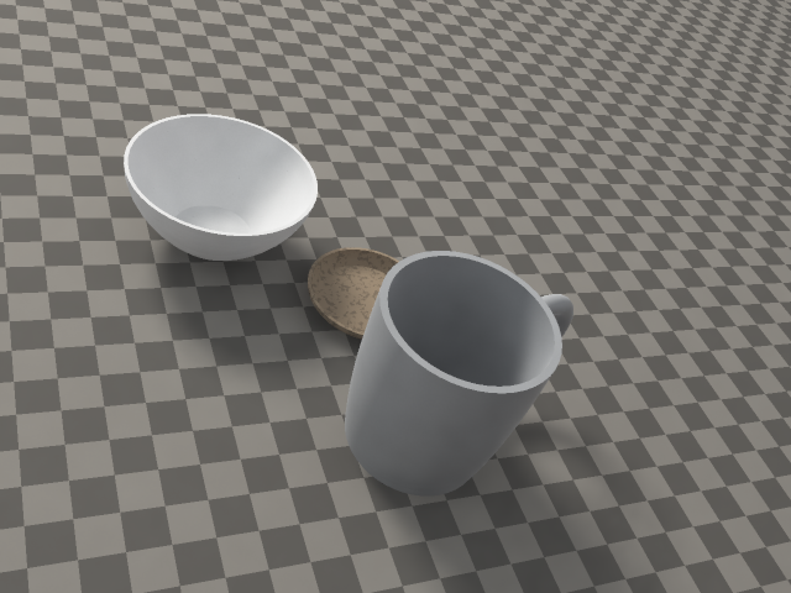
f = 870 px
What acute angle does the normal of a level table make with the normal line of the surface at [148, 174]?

about 57°

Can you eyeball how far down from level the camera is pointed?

about 42°

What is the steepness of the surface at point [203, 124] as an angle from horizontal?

about 80°

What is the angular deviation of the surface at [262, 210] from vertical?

about 43°

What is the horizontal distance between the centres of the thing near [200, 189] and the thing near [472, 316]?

about 0.16 m

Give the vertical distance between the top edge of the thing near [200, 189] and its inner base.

about 0.04 m

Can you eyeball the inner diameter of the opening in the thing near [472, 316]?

about 0.07 m

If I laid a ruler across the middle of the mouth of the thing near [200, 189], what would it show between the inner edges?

about 0.09 m

